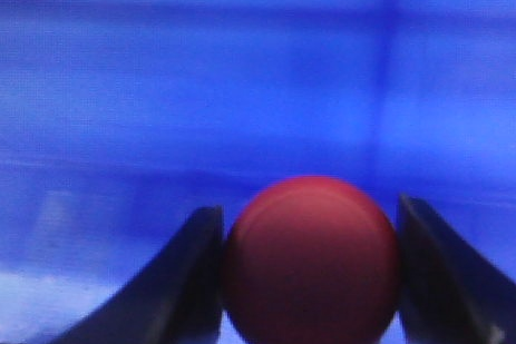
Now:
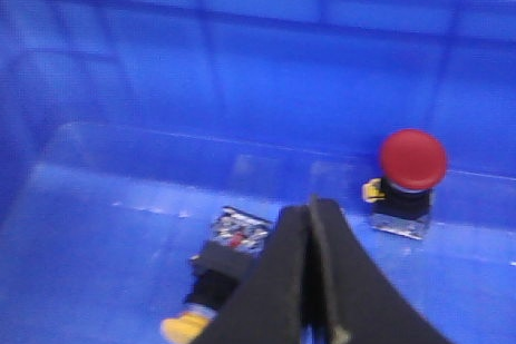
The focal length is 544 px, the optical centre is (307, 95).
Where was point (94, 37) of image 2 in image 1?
out of view
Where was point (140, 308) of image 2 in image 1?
out of view
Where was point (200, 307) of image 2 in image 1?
out of view
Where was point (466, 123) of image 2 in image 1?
[451, 149]
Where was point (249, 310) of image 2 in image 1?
on the gripper
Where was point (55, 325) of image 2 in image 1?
out of view
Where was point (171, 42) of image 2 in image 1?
out of view
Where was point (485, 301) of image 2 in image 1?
out of view
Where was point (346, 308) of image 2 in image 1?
on the gripper
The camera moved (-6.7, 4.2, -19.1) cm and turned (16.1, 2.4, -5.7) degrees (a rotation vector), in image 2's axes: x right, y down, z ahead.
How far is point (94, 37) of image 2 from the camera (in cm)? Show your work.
Match in image 1: out of view, so can't triangulate
Depth ~ 32.9 cm
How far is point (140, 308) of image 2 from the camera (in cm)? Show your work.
Match in image 1: out of view, so can't triangulate
Depth ~ 31.1 cm
